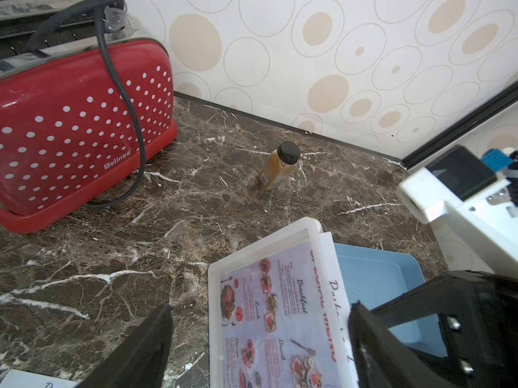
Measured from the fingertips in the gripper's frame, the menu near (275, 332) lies 0.6 in to the right, 4.9 in down and 2.8 in forward.
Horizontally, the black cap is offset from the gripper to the right.
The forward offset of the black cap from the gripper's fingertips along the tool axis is 12.8 in.
